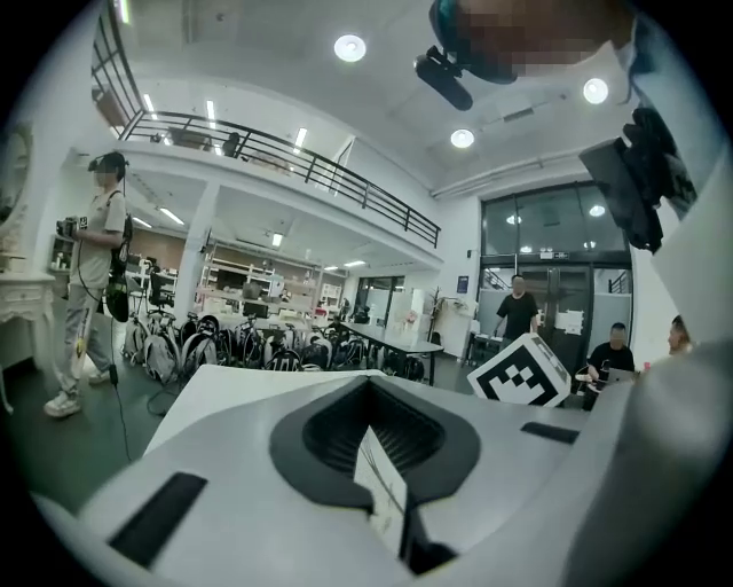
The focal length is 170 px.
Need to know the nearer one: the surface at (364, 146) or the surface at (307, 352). surface at (307, 352)
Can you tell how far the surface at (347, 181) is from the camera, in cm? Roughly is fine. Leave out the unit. 320
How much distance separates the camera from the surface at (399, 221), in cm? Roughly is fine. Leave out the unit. 389
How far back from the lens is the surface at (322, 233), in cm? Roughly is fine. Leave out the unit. 364
